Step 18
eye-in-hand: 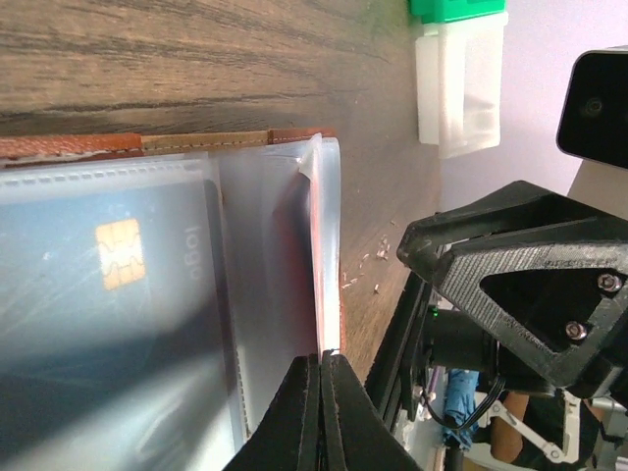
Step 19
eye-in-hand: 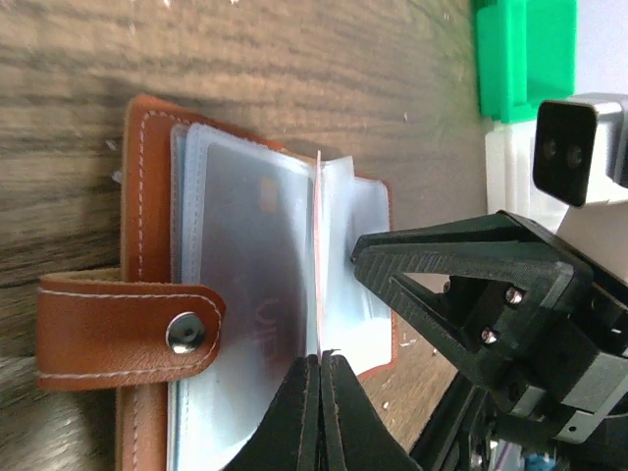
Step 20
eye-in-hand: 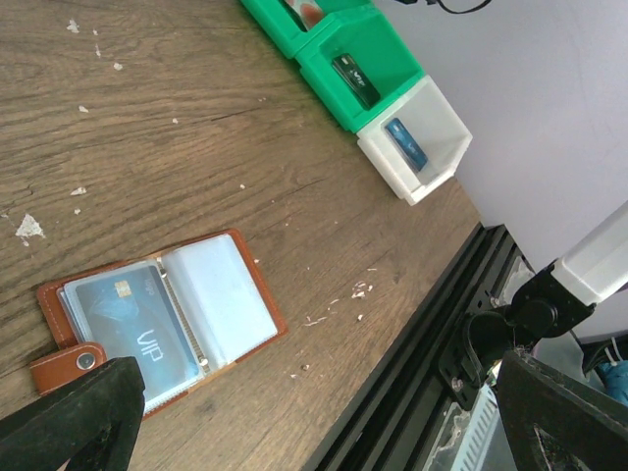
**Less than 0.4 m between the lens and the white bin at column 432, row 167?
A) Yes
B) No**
B) No

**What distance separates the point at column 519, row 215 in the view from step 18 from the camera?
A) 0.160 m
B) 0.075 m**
A) 0.160 m

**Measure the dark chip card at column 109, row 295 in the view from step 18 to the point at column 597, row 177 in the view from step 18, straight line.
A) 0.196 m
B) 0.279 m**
A) 0.196 m

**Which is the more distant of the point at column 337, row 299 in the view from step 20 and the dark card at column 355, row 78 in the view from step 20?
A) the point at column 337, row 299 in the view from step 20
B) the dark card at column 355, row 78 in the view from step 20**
B) the dark card at column 355, row 78 in the view from step 20

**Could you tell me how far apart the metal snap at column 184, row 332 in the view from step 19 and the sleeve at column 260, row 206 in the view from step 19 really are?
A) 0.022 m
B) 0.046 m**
B) 0.046 m

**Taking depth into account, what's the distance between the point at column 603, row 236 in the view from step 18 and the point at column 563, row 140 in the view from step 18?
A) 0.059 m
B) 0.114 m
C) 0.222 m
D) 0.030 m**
A) 0.059 m

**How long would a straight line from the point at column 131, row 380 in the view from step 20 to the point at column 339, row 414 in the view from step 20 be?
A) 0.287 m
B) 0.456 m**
A) 0.287 m

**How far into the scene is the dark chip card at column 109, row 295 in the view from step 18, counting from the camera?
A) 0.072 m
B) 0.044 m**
A) 0.072 m

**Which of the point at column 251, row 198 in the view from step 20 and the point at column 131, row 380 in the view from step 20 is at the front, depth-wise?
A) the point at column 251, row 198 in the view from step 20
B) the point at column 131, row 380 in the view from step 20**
B) the point at column 131, row 380 in the view from step 20

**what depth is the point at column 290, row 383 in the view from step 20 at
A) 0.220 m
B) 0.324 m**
B) 0.324 m

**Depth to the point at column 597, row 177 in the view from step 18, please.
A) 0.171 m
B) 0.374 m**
A) 0.171 m

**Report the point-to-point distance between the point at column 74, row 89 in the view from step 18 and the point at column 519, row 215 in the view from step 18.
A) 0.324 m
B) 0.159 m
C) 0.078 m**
B) 0.159 m

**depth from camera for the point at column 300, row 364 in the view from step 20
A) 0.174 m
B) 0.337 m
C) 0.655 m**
B) 0.337 m

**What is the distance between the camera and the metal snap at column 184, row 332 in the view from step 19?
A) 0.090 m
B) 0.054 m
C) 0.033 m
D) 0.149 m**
A) 0.090 m

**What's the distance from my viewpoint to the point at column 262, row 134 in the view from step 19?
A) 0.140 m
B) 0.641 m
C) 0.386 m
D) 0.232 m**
A) 0.140 m

